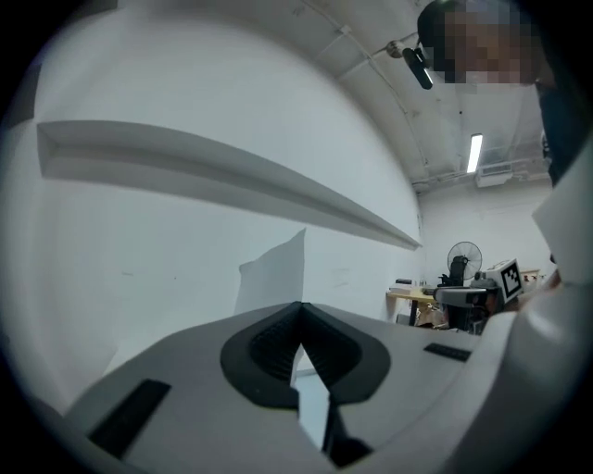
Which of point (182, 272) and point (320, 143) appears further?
point (320, 143)

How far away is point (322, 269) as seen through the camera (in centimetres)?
81.4

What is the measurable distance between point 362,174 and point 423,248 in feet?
12.797

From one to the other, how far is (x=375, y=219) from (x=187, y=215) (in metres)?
1.306

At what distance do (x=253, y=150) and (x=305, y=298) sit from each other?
71.9 centimetres

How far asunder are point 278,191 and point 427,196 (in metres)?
4.788

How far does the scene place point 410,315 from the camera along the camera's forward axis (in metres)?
1.364

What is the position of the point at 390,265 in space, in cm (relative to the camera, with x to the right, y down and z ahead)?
(118.5, 37.3, 160.8)

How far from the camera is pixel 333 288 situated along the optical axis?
86.0 cm

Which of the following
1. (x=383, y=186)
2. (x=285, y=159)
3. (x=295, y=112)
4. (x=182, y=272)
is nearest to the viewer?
(x=182, y=272)

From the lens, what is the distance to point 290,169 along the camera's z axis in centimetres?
52.5

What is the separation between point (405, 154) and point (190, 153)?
3.283m

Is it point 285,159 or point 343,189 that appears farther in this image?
point 343,189

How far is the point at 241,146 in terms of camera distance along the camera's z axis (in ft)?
1.314

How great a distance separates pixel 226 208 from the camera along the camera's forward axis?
51.1 cm

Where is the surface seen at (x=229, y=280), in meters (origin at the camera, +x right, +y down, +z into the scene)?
(-0.268, 0.168, 0.493)

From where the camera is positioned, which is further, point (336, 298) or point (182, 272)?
point (336, 298)

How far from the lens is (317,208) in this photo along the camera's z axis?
83.0 centimetres

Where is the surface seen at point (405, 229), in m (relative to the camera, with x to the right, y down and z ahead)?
(1.498, -0.105, 1.696)

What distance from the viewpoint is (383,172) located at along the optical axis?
1308mm

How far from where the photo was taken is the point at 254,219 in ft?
1.905

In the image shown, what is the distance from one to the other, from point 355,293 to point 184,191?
4.011 ft

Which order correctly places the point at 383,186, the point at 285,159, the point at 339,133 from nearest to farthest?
the point at 285,159, the point at 339,133, the point at 383,186
